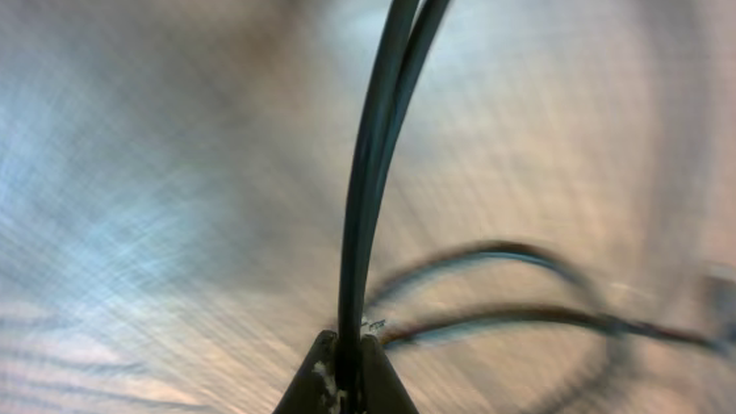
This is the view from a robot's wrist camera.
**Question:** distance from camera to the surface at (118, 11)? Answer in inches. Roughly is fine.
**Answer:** 4 in

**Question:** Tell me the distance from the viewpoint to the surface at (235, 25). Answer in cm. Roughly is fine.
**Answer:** 10 cm

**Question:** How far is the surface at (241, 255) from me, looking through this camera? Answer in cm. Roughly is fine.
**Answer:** 14 cm

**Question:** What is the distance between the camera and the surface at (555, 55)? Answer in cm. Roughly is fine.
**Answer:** 13 cm

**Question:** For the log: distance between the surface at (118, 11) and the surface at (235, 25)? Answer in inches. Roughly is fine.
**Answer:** 1 in

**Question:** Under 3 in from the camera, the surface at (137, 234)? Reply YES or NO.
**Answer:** NO

